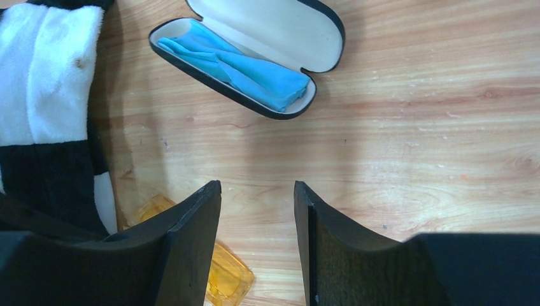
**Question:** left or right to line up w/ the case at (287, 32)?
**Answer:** From what I can see, right.

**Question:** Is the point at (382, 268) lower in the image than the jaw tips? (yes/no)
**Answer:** Yes.

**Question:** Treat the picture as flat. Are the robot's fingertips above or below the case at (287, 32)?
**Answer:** In the picture, the robot's fingertips are below the case at (287, 32).

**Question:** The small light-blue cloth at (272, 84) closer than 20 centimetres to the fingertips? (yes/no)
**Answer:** yes

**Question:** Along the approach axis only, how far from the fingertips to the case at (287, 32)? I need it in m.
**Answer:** That'd be 0.149 metres.

